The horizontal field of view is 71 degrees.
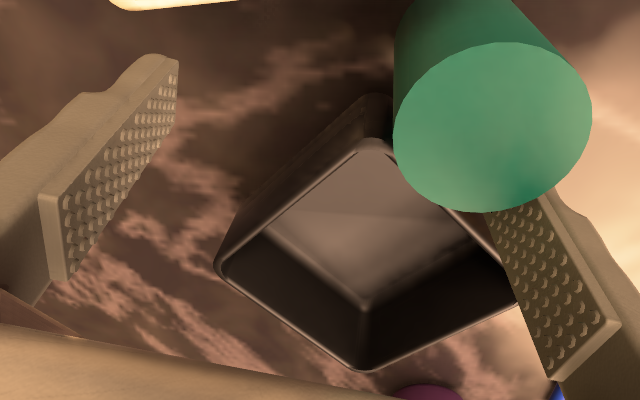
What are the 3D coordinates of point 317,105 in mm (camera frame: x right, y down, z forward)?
(-1, -41, 192)

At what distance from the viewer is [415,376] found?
0.964ft

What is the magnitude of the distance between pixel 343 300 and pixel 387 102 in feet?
0.391

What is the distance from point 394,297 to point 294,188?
107mm

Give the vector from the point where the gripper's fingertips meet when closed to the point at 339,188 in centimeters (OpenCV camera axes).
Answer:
(0.3, 1.6, 6.6)

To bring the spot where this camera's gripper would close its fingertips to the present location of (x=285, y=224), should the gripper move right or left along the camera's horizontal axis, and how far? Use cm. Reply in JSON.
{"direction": "left", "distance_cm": 2.4}

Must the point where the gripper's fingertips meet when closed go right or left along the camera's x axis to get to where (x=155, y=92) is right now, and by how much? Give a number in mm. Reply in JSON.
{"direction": "left", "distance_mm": 50}

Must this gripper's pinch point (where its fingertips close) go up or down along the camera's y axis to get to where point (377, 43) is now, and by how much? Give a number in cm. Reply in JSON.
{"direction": "up", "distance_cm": 4.0}

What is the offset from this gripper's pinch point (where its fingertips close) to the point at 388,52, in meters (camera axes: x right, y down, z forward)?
(0.020, -0.037, 0.030)

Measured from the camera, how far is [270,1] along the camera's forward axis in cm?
17.0

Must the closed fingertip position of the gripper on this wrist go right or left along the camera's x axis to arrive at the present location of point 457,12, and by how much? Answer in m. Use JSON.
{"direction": "right", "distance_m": 0.031}

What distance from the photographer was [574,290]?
9.8cm

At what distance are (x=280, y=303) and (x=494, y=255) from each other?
0.323 feet

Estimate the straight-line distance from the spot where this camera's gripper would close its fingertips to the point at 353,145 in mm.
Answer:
8

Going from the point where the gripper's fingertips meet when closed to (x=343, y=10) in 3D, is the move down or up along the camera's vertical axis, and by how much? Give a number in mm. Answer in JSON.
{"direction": "up", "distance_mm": 50}

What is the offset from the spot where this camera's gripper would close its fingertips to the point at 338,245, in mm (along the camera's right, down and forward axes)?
(3, 44, 87)

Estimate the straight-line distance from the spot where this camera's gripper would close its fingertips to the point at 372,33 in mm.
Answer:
52

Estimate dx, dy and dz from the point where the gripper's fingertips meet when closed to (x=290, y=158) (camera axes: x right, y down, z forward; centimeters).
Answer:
(-2.0, 0.2, 6.5)

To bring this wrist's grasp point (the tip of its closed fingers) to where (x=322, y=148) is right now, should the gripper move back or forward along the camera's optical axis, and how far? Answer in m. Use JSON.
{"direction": "forward", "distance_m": 0.030}

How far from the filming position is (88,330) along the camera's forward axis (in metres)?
0.315
